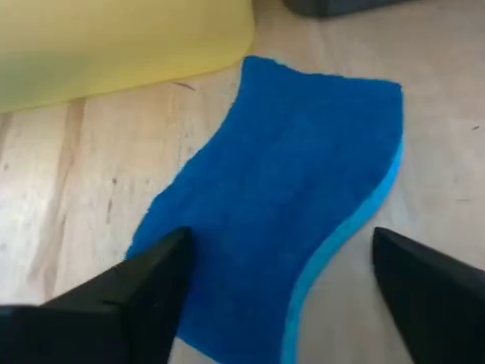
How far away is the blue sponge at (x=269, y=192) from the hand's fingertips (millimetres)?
20 millimetres
